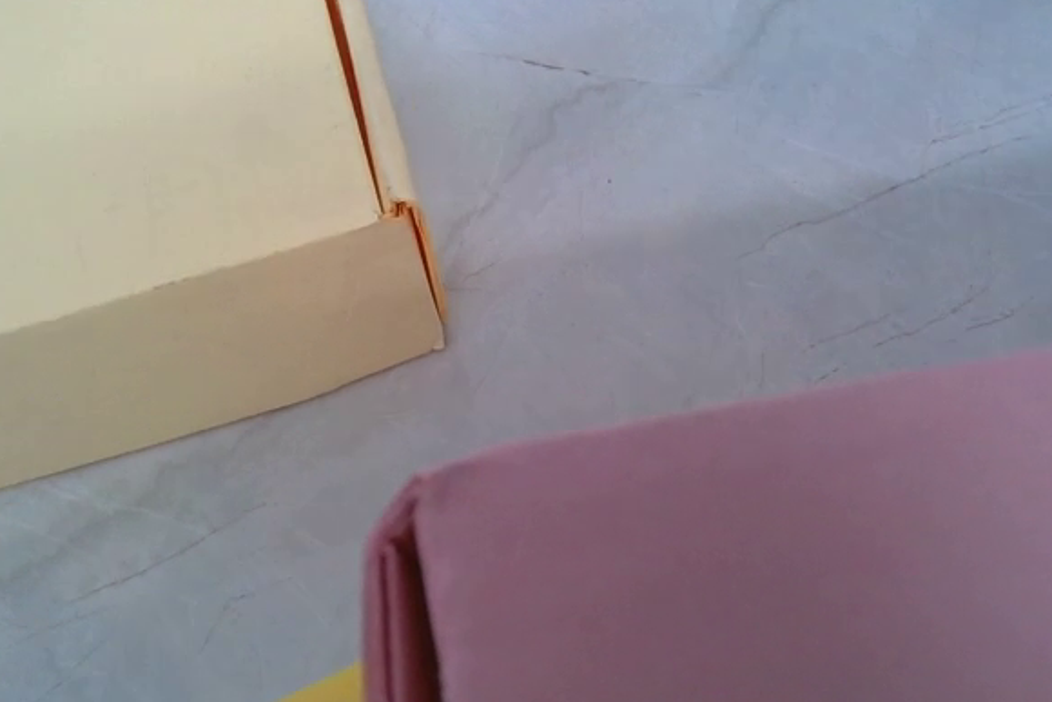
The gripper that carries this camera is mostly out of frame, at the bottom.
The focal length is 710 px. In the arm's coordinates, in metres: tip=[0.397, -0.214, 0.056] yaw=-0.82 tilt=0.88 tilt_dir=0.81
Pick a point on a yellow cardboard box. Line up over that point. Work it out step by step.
Yellow cardboard box: pixel (136, 165)
Where the gripper would land: (494, 672)
Offset right in the picture ≈ -0.063 m
Offset up in the picture ≈ 0.085 m
Picture right, in the arm's axes = (cos(yaw), sin(yaw)) = (cos(-0.82), sin(-0.82)) = (0.682, -0.731)
Picture up, in the arm's axes = (-sin(yaw), cos(yaw)) = (0.731, 0.682)
Move = offset right × picture right + offset up × picture up = -0.063 × (0.682, -0.731) + 0.085 × (0.731, 0.682) = (0.019, 0.104) m
Target = tip + move = (0.397, -0.214) + (0.019, 0.104) = (0.416, -0.110) m
Length of the move = √(0.019² + 0.104²) = 0.106 m
Lined up before the move (within 0.02 m)? 0.106 ≥ 0.02, so no
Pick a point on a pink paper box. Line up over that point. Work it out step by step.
Pink paper box: pixel (771, 619)
Where the gripper would land: (494, 672)
Offset right in the picture ≈ 0.023 m
Offset up in the picture ≈ 0.000 m
Picture right, in the arm's axes = (cos(yaw), sin(yaw)) = (cos(-0.82), sin(-0.82)) = (0.682, -0.731)
Picture up, in the arm's axes = (-sin(yaw), cos(yaw)) = (0.731, 0.682)
Move = offset right × picture right + offset up × picture up = 0.023 × (0.682, -0.731) + 0.000 × (0.731, 0.682) = (0.016, -0.017) m
Target = tip + move = (0.397, -0.214) + (0.016, -0.017) = (0.413, -0.231) m
Length of the move = √(0.016² + (-0.017)²) = 0.023 m
Lined up before the move (within 0.02 m)? 0.023 ≥ 0.02, so no
